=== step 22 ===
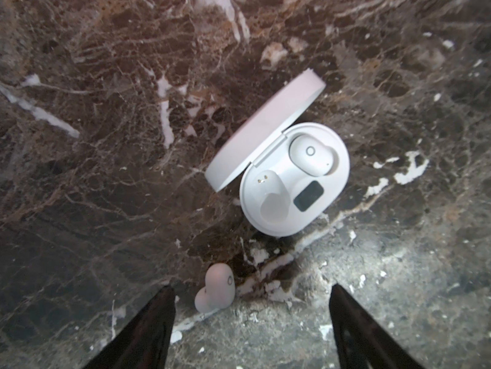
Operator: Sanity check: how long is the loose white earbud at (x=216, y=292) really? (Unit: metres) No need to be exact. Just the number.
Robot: 0.03
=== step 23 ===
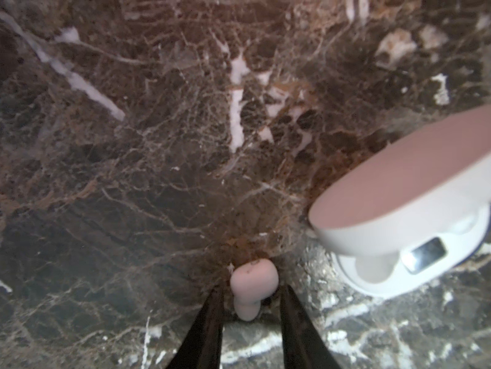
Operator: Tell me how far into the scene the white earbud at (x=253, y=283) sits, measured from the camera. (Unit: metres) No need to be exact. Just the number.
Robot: 0.09
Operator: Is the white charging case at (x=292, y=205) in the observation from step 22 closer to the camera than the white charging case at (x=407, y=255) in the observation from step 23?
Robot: Nope.
